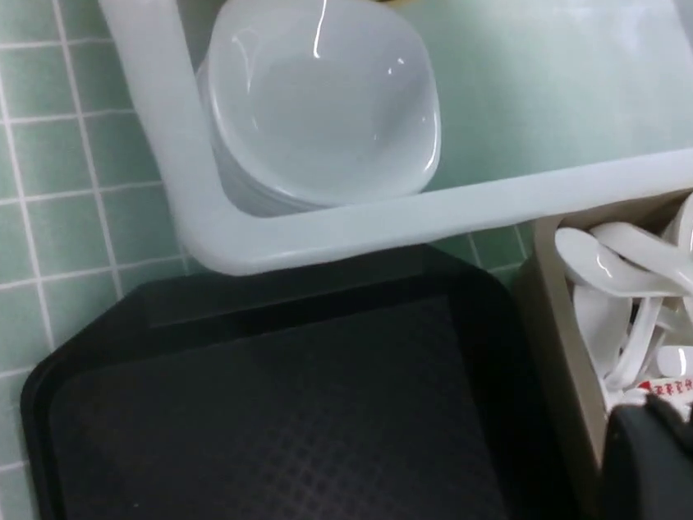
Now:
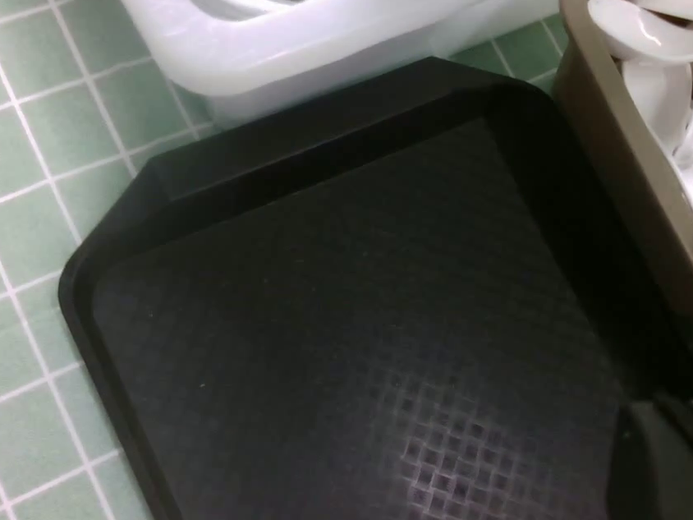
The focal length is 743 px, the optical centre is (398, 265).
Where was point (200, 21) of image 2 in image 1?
[228, 212]
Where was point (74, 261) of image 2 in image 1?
[45, 365]
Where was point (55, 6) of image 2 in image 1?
[81, 118]
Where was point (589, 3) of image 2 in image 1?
[557, 232]
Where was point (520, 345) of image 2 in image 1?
[437, 516]
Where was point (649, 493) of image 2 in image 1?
on the gripper
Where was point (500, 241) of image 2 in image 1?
[438, 413]
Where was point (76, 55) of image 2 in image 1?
[91, 166]
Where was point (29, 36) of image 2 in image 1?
[51, 140]
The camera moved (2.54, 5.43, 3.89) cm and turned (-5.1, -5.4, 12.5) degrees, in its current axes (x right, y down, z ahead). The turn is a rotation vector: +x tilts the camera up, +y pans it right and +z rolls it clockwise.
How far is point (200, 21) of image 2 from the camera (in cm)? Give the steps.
Match in image 1: (228, 212)
Lens distortion: small
Corrected for the turn = (228, 212) rotated by (5.1, 5.4, -12.5) degrees = (284, 177)
Shift in y = 177 - 21 = 156 px
Pixels from centre = 177 - 265 = -88 px
Depth = (focal length * move down - pixels from centre * move ahead) / shift = (743 * 5.43 - (-88) * 3.89) / 156 = (4034.49 - (-342.32)) / 156 = 4376.81 / 156 = 28.1 cm
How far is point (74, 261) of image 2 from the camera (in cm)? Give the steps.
Match in image 1: (45, 365)
Lens distortion: small
Corrected for the turn = (45, 365) rotated by (5.1, 5.4, -12.5) degrees = (152, 359)
Shift in y = 359 - 261 = 98 px
Pixels from centre = 359 - 265 = 94 px
Depth = (focal length * move down - pixels from centre * move ahead) / shift = (743 * 5.43 - 94 * 3.89) / 98 = (4034.49 - 365.66) / 98 = 3668.83 / 98 = 37.4 cm
